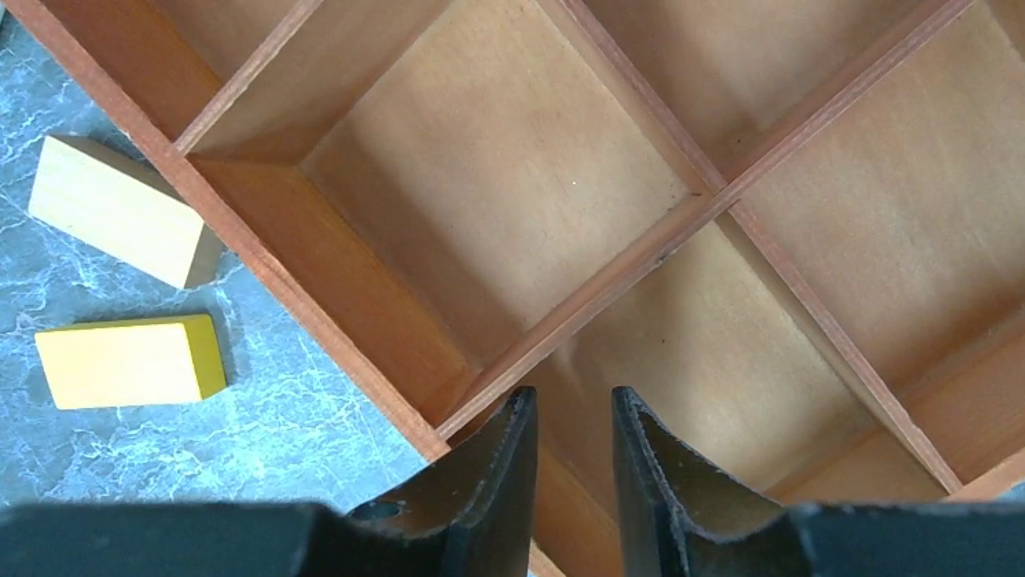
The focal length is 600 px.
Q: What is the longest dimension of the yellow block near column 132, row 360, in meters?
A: Around 0.052 m.
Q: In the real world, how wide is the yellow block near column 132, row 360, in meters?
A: Around 0.027 m.
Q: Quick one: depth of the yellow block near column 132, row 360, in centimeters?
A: Around 17.9 cm.
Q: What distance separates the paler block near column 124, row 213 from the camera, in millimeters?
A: Around 168 mm.
